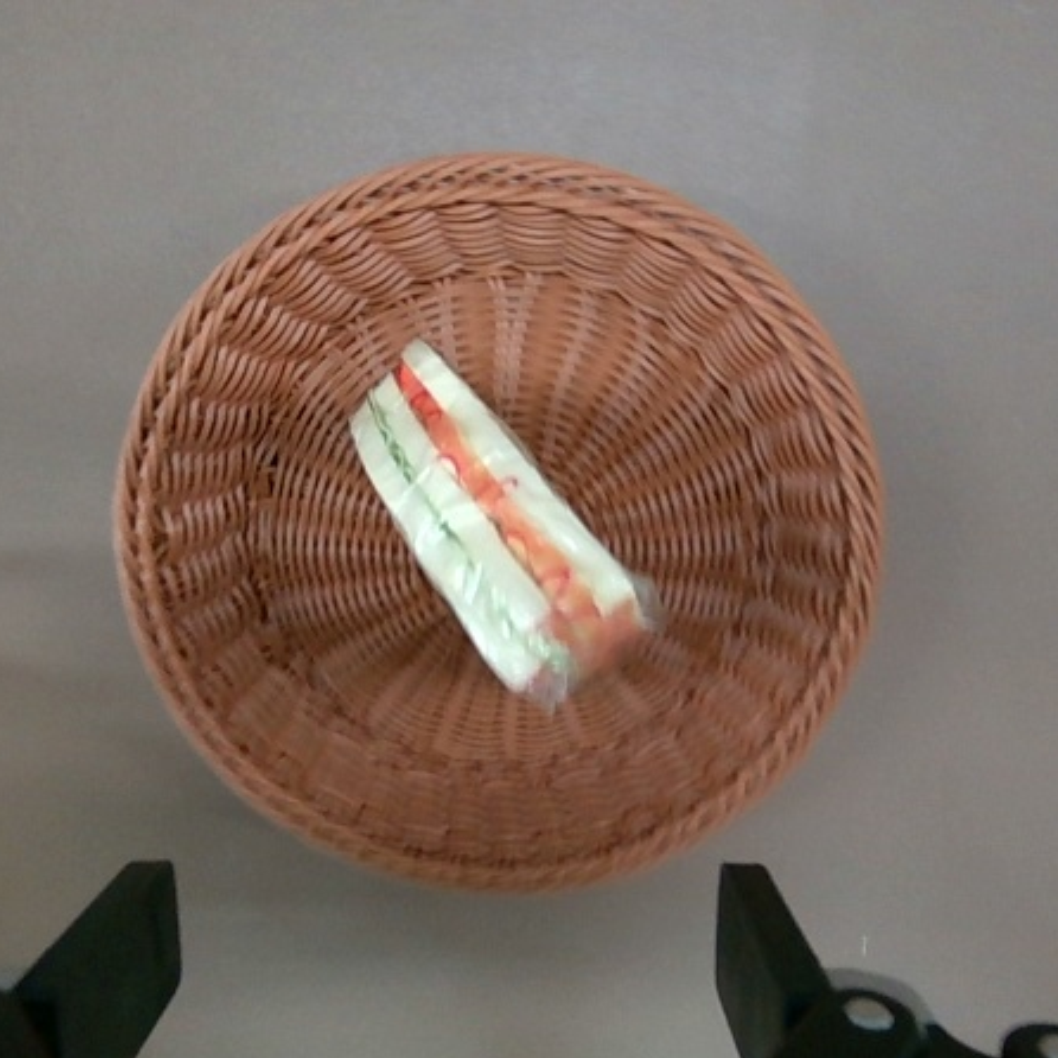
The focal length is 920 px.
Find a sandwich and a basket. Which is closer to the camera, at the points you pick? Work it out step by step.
Sandwich: at (499, 527), depth ≈ 29.5 cm
Basket: at (269, 781), depth ≈ 38.4 cm
Compare the depths: 29.5 < 38.4
Closer to the camera: sandwich
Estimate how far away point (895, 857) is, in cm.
46.0
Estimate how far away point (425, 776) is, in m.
0.417
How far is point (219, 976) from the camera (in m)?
0.487
